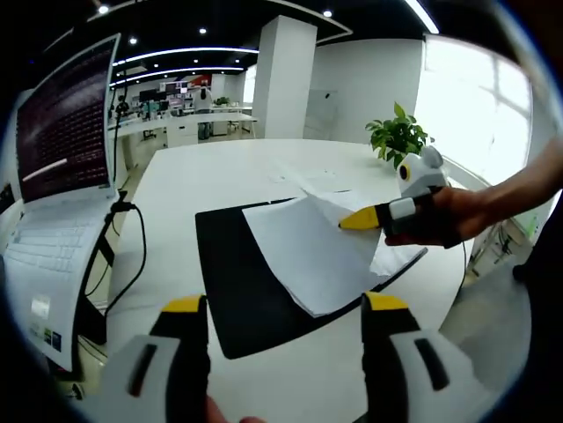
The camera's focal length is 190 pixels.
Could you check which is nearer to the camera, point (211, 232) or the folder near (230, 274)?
Looks like the folder near (230, 274).
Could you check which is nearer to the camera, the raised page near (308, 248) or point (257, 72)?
Looks like the raised page near (308, 248).
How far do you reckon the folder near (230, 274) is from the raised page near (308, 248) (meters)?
About 0.151 meters.
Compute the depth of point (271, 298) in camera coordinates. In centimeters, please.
It's roughly 25.3 centimeters from the lens.
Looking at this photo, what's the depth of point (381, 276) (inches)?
About 11.3 inches from the camera.
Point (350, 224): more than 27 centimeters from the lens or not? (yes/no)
no
